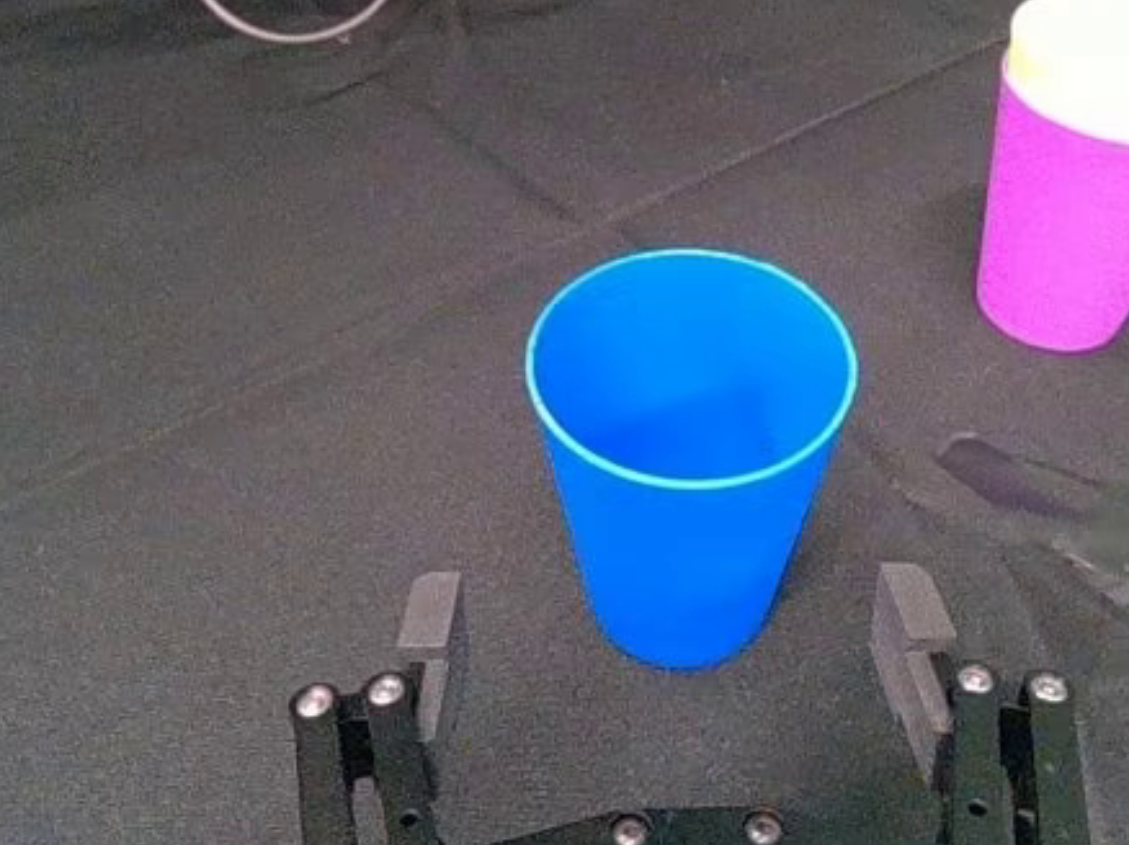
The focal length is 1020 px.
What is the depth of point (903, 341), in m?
0.314
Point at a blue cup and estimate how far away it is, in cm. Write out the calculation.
Pixel: (689, 372)
Edges: (595, 611), (734, 256)
Size in pixels = √((734 - 595)² + (611 - 256)²) = 381 px
Real size ≈ 8.6 cm
Depth = focal length × real size / size in pixels = 1020 × 8.6 / 381 = 23.0 cm
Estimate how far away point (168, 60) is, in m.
0.458
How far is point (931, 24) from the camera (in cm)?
47.0
